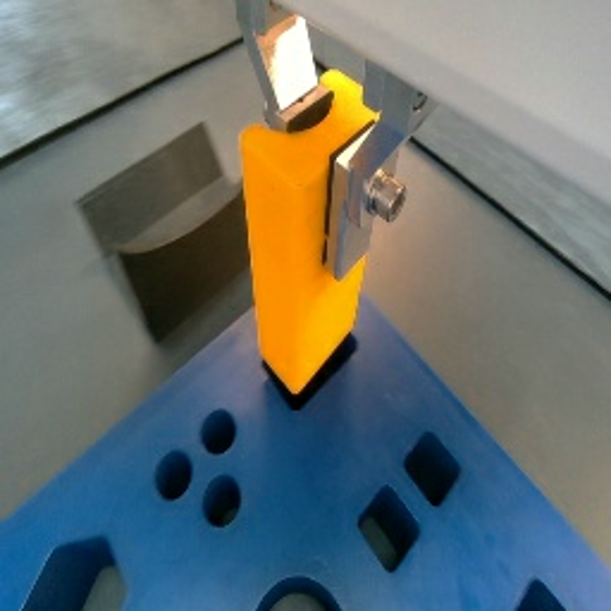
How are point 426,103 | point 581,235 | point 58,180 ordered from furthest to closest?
point 58,180
point 581,235
point 426,103

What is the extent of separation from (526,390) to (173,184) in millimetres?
304

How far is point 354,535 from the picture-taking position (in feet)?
0.57

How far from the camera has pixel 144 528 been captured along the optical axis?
0.17 meters

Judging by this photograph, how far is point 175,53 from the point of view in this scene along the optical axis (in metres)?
0.43

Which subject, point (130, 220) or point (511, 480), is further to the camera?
point (130, 220)

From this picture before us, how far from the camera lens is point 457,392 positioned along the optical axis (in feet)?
0.85

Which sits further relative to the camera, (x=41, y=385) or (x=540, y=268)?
(x=540, y=268)

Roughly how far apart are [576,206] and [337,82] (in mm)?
269

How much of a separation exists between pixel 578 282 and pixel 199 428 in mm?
310

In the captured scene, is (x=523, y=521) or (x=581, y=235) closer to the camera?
(x=523, y=521)

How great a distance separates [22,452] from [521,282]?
376 millimetres

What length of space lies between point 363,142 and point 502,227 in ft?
0.90

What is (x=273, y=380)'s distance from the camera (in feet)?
0.68

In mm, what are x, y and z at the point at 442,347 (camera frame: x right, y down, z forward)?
(107, 22, 276)

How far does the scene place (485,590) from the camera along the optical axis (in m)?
0.16

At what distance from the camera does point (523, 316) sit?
0.29 metres

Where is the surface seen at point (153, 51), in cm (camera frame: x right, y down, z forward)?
(-16.2, -21.6, 41.5)

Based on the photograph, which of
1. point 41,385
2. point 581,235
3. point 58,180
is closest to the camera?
point 41,385

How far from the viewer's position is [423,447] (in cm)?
20.3

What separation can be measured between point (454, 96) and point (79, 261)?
1.045 feet

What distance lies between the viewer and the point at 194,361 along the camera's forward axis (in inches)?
8.36

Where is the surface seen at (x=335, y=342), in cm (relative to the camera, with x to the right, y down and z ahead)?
(1.9, 1.3, 19.6)
